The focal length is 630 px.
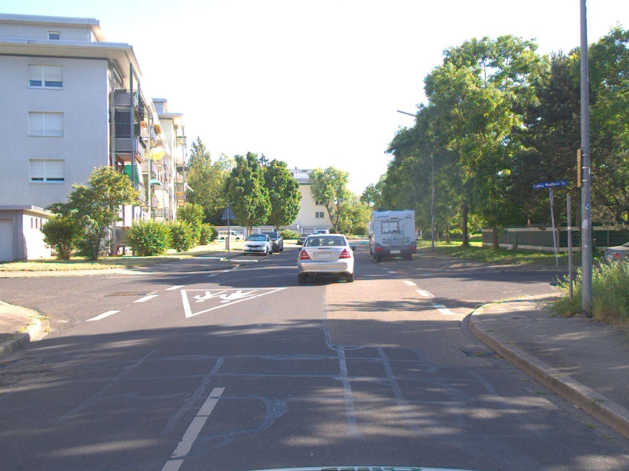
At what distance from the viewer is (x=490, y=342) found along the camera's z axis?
30.7 feet

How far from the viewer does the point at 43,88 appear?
3942cm

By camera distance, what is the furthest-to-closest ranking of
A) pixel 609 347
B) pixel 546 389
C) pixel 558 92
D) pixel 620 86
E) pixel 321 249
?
pixel 558 92, pixel 620 86, pixel 321 249, pixel 609 347, pixel 546 389

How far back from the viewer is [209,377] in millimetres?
6945

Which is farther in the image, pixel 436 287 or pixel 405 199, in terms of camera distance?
pixel 405 199

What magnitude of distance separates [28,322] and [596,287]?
10.5 meters

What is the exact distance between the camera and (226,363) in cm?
761

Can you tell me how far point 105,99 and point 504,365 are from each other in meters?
36.8

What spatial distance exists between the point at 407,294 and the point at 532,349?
7.33m

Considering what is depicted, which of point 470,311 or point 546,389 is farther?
point 470,311

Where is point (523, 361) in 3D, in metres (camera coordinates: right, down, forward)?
(2.60, 1.50, 7.81)

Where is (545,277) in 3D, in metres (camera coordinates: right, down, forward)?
(7.30, 1.27, 19.86)

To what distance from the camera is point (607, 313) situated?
392 inches

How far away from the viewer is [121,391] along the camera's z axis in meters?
6.62

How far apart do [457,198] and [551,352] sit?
31216mm

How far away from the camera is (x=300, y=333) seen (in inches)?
389

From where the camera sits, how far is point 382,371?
23.9 feet

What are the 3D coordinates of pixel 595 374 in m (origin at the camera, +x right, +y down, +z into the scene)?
(3.01, 1.42, 6.69)

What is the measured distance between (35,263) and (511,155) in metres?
23.3

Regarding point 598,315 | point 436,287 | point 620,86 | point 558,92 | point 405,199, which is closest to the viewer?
point 598,315

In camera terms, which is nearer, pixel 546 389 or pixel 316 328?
pixel 546 389

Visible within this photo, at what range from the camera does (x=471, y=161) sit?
115 ft

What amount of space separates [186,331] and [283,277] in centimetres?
1173
